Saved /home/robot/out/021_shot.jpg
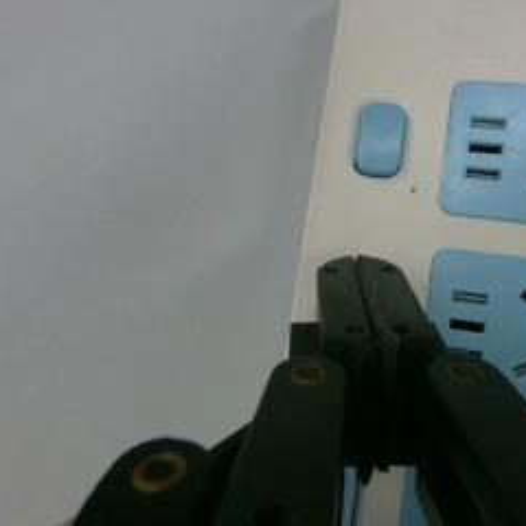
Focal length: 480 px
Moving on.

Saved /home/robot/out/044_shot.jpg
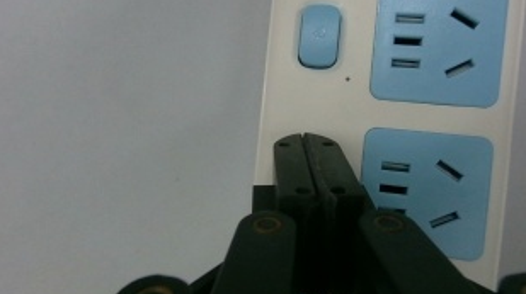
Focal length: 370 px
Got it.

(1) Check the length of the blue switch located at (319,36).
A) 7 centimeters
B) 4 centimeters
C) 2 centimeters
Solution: C
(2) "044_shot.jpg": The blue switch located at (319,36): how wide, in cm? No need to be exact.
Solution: 1 centimeter.
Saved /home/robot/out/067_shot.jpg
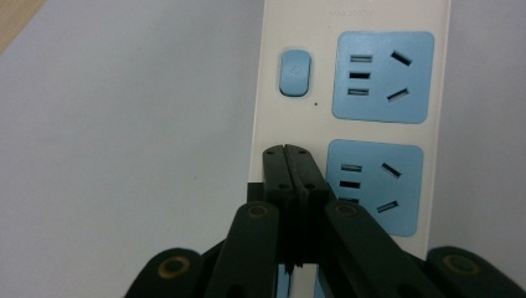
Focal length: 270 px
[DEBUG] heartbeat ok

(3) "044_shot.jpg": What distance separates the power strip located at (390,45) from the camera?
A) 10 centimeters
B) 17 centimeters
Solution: A
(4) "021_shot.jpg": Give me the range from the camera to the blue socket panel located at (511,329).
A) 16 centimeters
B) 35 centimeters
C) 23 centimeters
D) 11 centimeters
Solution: D
